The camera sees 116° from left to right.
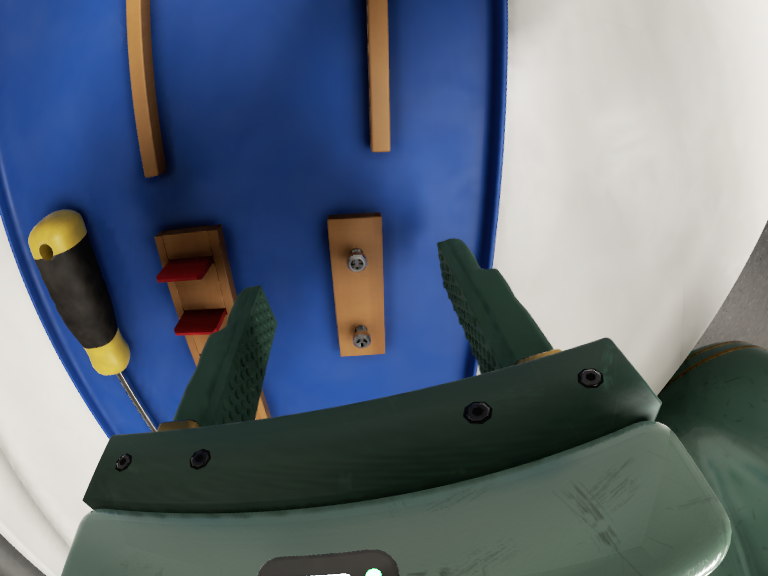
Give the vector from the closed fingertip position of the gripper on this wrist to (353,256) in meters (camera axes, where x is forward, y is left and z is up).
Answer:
(0.015, 0.001, 0.012)

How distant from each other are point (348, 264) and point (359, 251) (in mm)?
11

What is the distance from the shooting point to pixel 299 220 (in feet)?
0.574

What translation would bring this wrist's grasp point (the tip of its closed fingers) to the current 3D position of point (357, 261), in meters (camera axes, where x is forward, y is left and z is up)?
(0.019, -0.001, 0.011)

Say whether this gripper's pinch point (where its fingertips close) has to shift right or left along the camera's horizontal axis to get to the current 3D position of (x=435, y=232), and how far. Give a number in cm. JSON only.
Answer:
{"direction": "right", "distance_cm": 3.8}

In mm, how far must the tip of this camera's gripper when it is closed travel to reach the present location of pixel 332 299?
48

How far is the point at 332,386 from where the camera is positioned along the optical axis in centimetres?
22.9

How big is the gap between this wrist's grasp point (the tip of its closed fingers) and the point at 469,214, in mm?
70

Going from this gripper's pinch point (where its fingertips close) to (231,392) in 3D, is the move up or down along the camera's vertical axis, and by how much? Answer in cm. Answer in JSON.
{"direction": "down", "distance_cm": 3.2}

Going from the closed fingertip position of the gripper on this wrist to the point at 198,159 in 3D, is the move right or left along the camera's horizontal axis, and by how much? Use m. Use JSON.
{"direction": "left", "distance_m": 0.073}

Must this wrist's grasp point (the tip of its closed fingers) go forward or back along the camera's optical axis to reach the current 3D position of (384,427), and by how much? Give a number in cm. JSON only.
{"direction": "back", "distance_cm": 9.2}

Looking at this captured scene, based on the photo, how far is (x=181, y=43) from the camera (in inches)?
4.98

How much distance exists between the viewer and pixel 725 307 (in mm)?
1426

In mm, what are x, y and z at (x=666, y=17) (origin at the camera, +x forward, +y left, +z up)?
(131, -157, 150)

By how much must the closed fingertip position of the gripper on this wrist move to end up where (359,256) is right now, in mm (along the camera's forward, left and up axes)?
(15, -2, 12)

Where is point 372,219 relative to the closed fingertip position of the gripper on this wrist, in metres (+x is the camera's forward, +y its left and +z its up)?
(0.018, -0.007, 0.030)

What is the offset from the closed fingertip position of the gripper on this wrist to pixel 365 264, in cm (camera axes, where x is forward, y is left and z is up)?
(1.7, -0.4, 0.9)

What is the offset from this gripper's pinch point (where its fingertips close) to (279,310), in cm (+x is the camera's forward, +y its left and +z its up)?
(4.6, 4.3, -1.4)
